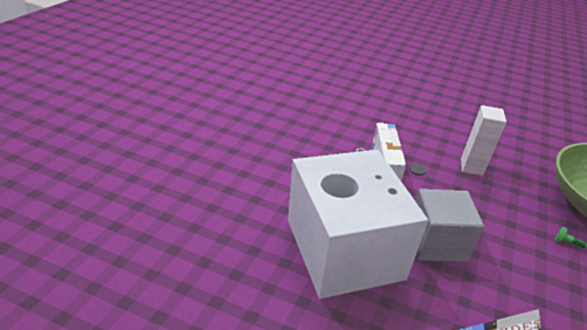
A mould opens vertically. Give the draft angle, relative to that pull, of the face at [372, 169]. ~89°
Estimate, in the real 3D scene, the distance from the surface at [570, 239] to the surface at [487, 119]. ~5.3 inches
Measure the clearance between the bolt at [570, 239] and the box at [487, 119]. ~3.8 inches
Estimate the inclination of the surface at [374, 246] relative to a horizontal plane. ~90°
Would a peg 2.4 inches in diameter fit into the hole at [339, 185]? no
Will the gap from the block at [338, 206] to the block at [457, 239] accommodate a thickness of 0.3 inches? yes
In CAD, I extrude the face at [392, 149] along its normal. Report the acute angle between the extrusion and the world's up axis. ~0°
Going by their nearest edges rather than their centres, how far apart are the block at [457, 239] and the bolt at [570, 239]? ~3.6 inches
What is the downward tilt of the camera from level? ~37°
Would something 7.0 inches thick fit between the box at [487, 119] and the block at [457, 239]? no
